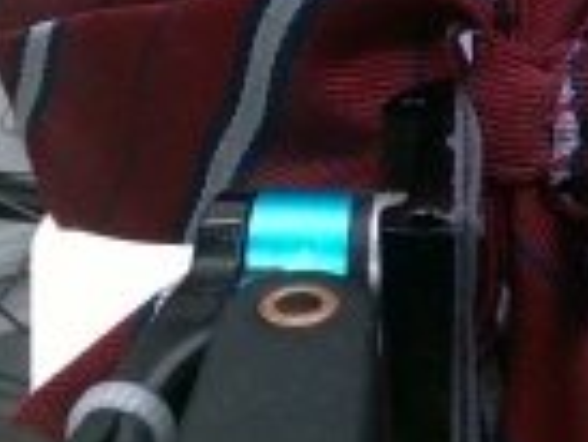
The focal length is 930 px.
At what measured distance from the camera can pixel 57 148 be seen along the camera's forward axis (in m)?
0.139

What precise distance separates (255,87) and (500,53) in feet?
0.107

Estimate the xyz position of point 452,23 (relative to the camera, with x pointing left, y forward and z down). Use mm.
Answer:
(-17, 99, -21)

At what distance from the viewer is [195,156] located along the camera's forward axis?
0.128 m

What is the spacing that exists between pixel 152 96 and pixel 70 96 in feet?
0.047

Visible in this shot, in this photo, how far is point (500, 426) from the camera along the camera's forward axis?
0.095m

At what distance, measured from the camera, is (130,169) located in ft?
0.444

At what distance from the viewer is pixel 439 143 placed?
9.0cm

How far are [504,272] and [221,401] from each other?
0.144 ft

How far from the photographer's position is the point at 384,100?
0.110 metres

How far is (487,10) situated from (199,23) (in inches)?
1.40

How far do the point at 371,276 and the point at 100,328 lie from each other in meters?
0.307

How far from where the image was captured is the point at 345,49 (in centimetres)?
10.7

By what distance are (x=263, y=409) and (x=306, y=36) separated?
56mm

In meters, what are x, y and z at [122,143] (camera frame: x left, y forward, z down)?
(0.023, 0.133, -0.011)

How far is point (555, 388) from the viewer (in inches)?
3.67

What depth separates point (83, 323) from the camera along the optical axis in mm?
379

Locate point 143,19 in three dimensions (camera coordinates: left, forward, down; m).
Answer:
(0.018, 0.118, -0.025)
